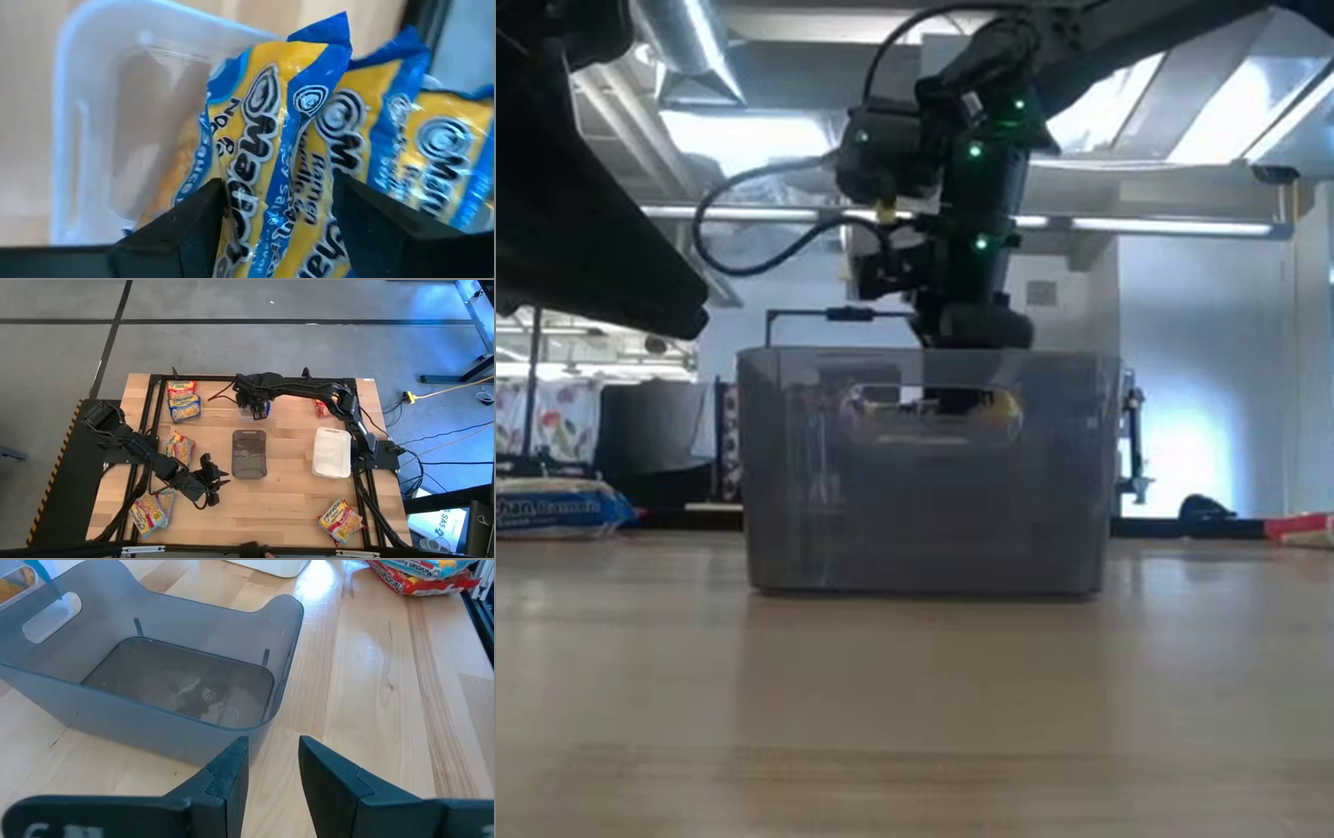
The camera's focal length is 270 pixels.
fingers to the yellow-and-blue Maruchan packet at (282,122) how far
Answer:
3.2 cm.
